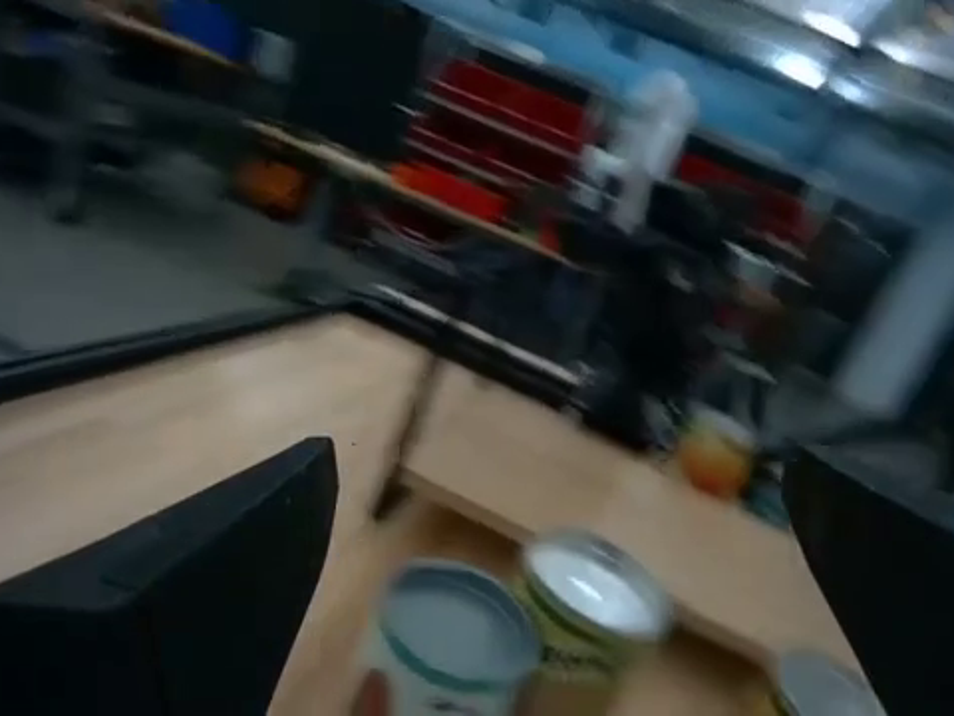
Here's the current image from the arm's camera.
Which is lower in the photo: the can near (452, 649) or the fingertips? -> the can near (452, 649)
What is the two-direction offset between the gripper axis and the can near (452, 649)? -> left 3.4 centimeters, down 12.4 centimeters
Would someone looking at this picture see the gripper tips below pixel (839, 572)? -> no
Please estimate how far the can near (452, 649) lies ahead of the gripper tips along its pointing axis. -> around 9.0 centimeters
